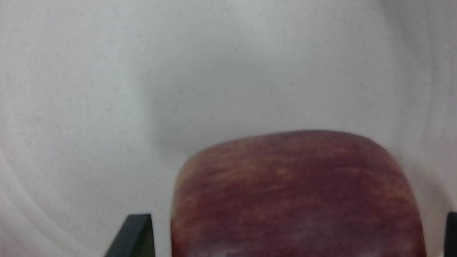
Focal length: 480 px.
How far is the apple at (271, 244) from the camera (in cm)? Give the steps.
True size: about 6.3 cm
Endpoints: (172, 244), (423, 244)
Size in the image = 423 - 172 = 251 px
Depth = focal length * true size / size in the image = 480 * 6.3 / 251 = 12.0 cm
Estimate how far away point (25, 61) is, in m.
0.170
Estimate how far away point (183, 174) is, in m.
0.140
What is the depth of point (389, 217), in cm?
11.9
